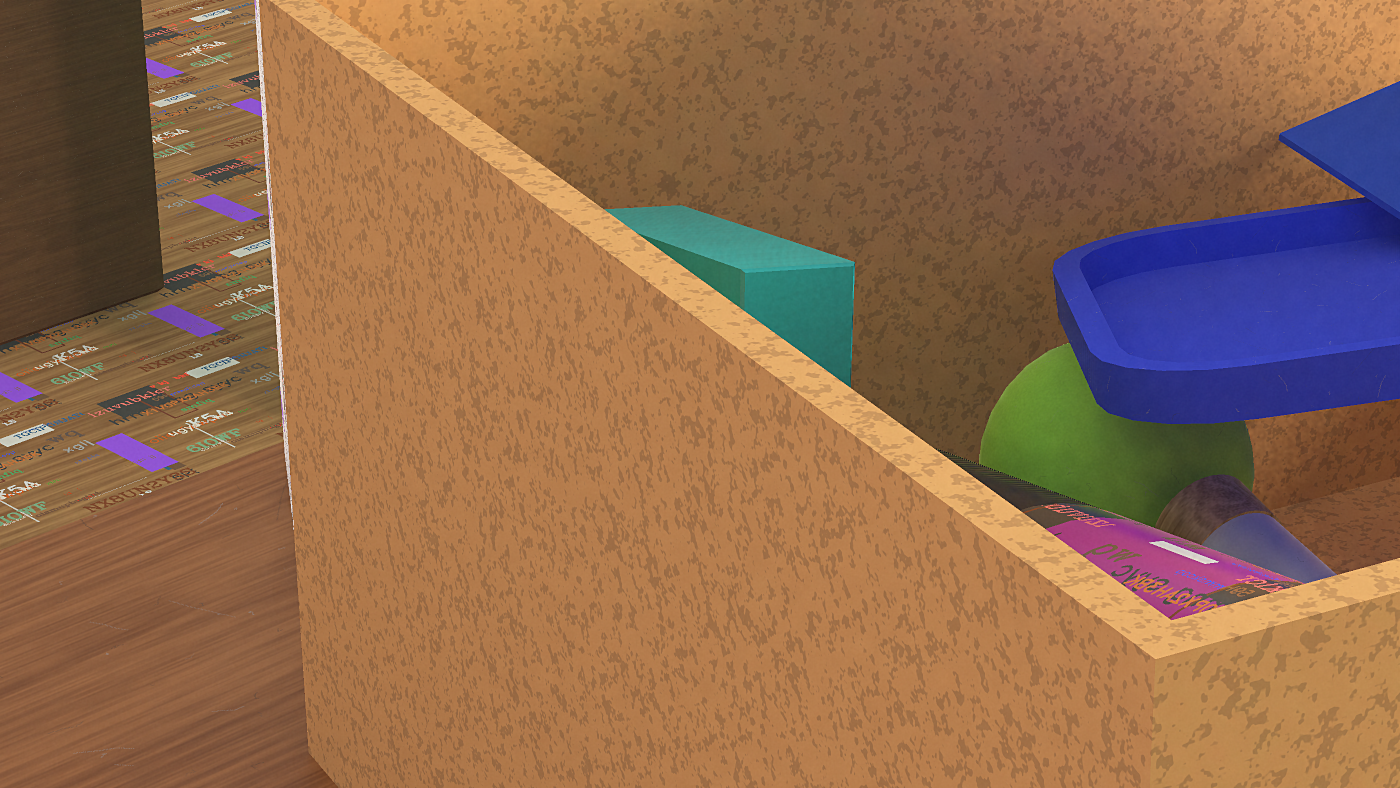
Camera-to-surface at (24, 262) range, in m? Round it. Tell me briefly.
The surface at (24, 262) sits about 2.84 m away.
Guess how far the surface at (1366, 391) is from the lens. (Unit: m) Round it. Tell me briefly.
Around 0.88 m.
From where this photo was taken, how far away is the surface at (1071, 383), in m? Round it. Tell me briefly.
I'd say 0.96 m.
